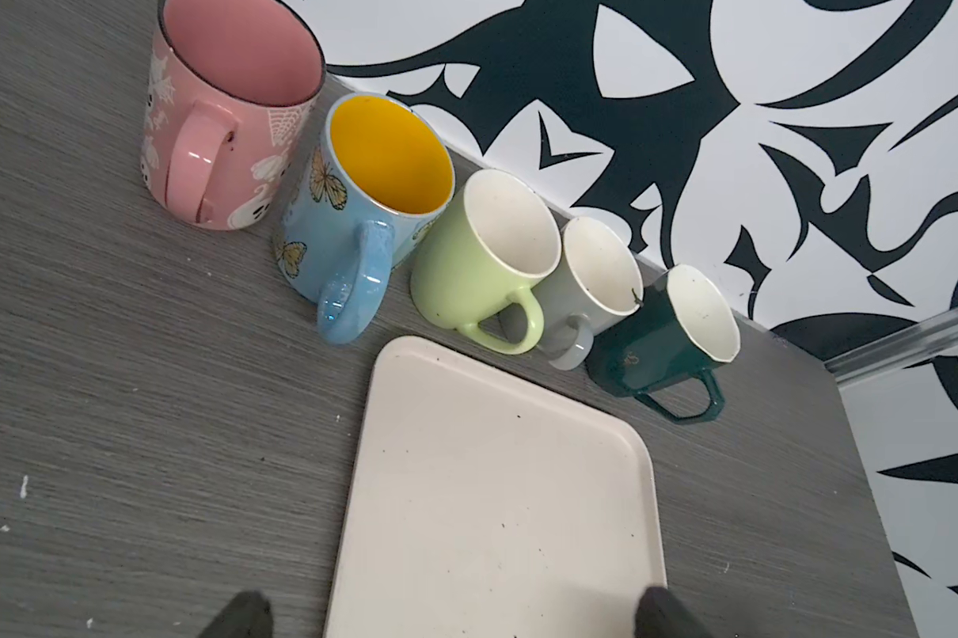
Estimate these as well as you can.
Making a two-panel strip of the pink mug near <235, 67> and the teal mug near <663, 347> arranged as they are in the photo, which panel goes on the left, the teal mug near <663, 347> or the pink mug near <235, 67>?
the pink mug
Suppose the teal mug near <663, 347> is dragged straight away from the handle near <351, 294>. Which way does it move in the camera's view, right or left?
right
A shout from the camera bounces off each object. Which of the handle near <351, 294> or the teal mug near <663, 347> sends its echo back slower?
the teal mug
